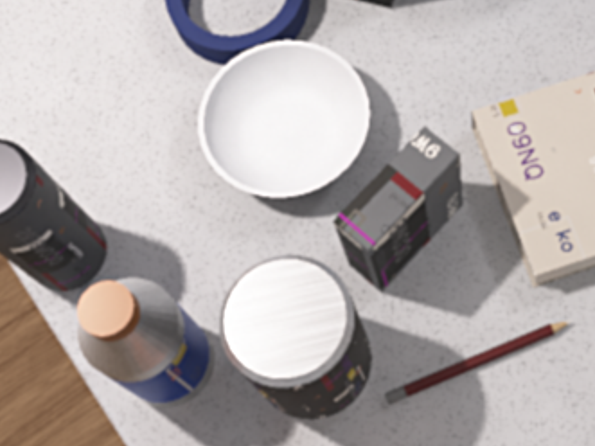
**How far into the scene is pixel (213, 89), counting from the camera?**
about 29.8 inches

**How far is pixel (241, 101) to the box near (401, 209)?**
about 6.9 inches

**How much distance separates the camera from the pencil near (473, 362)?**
about 27.2 inches

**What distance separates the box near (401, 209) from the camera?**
about 25.5 inches

